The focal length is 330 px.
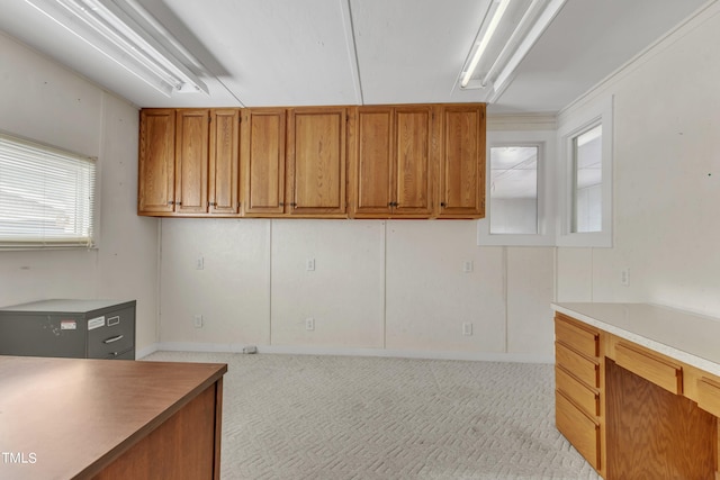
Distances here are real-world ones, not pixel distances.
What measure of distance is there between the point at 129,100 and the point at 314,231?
217 centimetres

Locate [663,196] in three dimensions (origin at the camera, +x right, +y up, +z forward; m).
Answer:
(1.90, 0.28, 2.06)

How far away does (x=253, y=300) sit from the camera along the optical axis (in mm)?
3611

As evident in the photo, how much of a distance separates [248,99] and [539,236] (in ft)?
10.5

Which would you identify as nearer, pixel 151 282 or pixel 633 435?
pixel 633 435

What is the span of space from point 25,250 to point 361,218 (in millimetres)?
2549

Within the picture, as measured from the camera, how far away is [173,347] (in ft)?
12.0

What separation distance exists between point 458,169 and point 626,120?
1.26 m

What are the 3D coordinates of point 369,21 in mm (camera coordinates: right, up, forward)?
(59, 1343, 2025)

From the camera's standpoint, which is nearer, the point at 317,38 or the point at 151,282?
the point at 317,38

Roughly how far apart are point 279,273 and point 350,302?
839 millimetres

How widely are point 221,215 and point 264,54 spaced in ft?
5.35

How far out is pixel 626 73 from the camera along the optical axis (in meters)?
2.39

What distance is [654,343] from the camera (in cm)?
138

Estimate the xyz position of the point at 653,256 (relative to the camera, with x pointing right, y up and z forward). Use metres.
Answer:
(1.91, -0.11, 2.14)

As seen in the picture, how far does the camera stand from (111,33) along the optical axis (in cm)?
200

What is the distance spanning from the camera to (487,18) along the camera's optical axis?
6.35 ft

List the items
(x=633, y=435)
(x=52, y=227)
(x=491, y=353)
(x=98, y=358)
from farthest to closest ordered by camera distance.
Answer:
(x=491, y=353) > (x=52, y=227) > (x=98, y=358) > (x=633, y=435)

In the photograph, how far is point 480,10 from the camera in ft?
6.25

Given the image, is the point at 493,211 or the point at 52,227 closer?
the point at 52,227

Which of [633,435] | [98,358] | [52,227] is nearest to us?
[633,435]

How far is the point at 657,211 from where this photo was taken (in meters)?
2.11

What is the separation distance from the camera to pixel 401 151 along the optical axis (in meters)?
3.19
